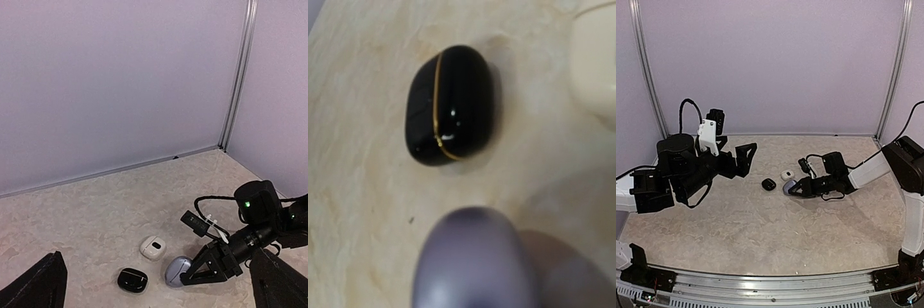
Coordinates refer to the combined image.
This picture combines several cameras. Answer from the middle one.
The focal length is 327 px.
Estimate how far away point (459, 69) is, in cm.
13.2
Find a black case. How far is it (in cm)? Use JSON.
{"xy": [450, 106], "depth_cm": 12.8}
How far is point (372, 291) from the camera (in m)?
0.175
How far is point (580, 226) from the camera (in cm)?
9.9
